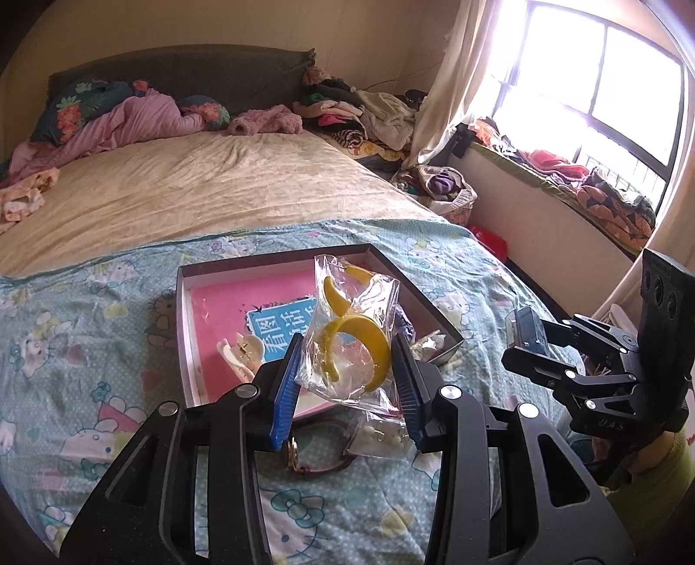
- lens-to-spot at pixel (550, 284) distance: 138.6 cm
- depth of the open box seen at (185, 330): 25.4 cm
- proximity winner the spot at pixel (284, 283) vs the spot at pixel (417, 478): The spot at pixel (417, 478)
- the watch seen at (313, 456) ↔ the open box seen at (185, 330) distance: 18.9 cm
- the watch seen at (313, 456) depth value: 20.0 cm
